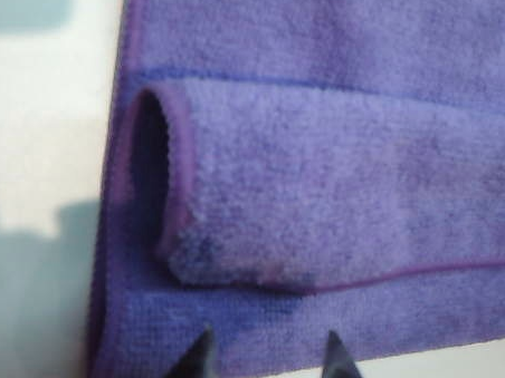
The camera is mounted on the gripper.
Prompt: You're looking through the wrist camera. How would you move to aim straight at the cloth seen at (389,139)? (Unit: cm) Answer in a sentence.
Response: Shift it 2.9 cm to the right and 0.7 cm up.

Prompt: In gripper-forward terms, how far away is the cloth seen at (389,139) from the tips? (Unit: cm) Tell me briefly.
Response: Roughly 7.0 cm ahead of the tips.

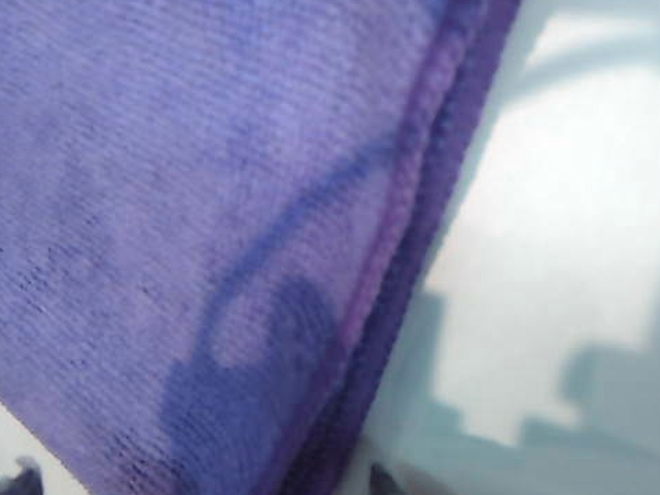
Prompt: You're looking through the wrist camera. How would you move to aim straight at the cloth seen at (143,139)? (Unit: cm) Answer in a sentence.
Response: Shift it 1.5 cm to the left and 3.5 cm up.

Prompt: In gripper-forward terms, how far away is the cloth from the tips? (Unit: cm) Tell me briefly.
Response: Roughly 4.3 cm ahead of the tips.

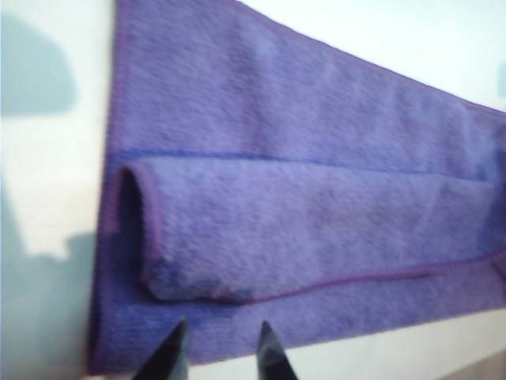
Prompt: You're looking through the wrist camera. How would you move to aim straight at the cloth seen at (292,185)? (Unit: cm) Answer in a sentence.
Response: Shift it 2.3 cm to the right and 0.6 cm up.

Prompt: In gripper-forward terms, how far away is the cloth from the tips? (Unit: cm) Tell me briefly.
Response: Roughly 7.3 cm ahead of the tips.

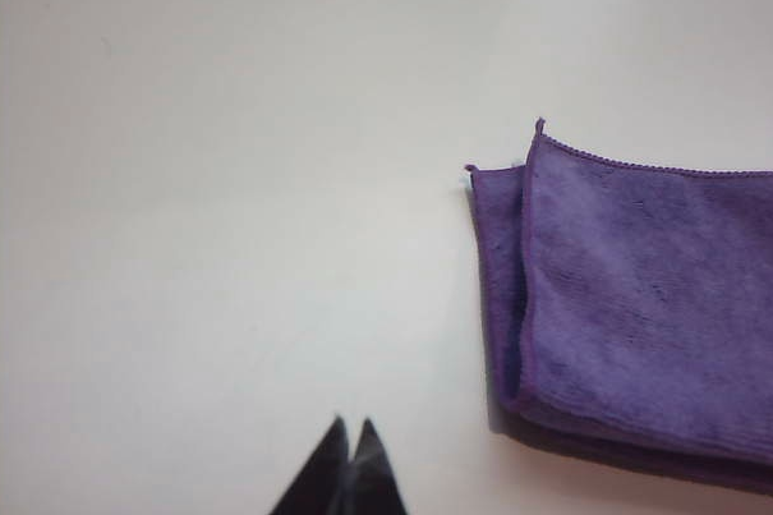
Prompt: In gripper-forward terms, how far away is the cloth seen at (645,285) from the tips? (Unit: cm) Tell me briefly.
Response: Roughly 12.6 cm ahead of the tips.

